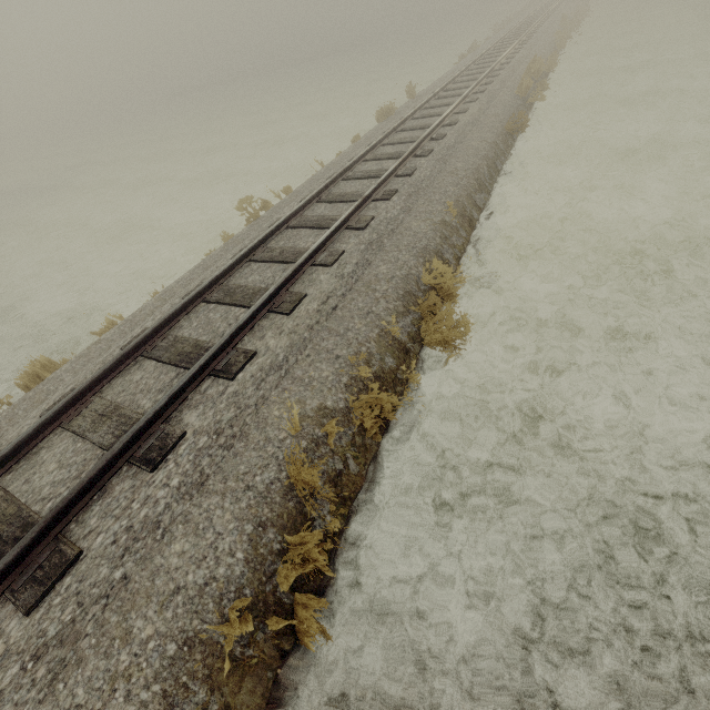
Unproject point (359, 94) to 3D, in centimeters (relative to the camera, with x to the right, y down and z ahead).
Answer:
(39, -2050, 2797)

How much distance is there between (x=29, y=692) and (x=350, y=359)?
406 centimetres

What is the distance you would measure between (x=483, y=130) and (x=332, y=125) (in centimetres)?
1389

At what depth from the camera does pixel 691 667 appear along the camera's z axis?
2730mm

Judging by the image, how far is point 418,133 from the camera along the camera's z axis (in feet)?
38.0

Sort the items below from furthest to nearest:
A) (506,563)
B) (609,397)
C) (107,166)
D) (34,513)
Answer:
(107,166)
(609,397)
(34,513)
(506,563)

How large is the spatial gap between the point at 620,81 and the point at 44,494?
77.5 feet

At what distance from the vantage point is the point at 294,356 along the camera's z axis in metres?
5.03

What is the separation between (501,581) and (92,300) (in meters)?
11.5

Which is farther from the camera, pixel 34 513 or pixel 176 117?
pixel 176 117

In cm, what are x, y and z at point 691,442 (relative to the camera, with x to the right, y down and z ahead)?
(379, 98, 400)

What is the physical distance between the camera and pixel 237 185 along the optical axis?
16.3 meters

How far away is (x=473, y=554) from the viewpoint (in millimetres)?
3576

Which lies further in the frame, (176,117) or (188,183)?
(176,117)

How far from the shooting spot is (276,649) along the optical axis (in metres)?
3.08

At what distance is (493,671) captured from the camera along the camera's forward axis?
2916 millimetres

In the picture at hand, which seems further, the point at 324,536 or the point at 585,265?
the point at 585,265

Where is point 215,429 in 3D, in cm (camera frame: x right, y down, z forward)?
(-166, 89, 423)

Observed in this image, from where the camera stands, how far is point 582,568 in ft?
10.9

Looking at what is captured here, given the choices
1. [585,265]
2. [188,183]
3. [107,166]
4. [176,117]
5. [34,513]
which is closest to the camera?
[34,513]

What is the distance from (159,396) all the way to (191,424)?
880 millimetres

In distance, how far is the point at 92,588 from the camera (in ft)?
10.5
